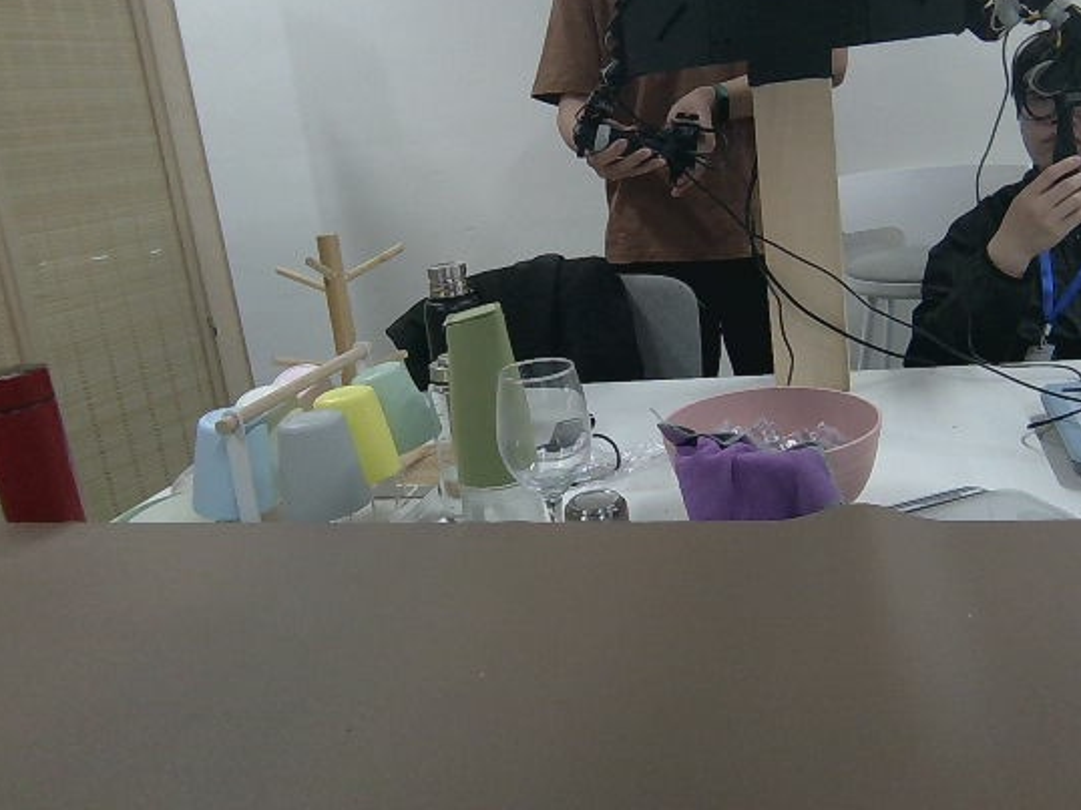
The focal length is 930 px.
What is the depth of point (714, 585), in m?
0.558
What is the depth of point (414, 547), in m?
0.659
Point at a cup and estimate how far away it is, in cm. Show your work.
Pixel: (324, 487)
Edge pixels: (278, 475), (356, 455)
Size in the image = √((356 − 278)² + (475 − 455)²) = 81 px
Real size ≈ 6.5 cm
Distance from the camera = focal length × real size ÷ size in the image = 930 × 6.5 ÷ 81 = 74.6 cm
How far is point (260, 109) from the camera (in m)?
2.731
